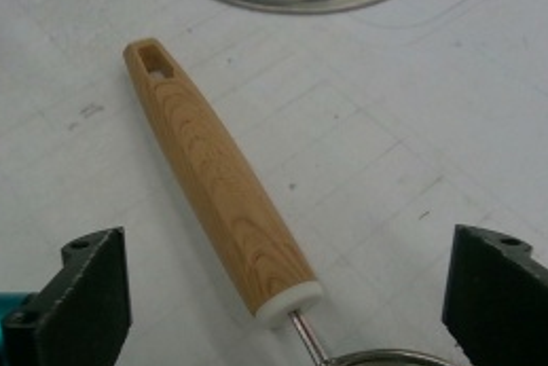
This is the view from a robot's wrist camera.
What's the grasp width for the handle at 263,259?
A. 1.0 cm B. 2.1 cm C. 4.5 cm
B. 2.1 cm
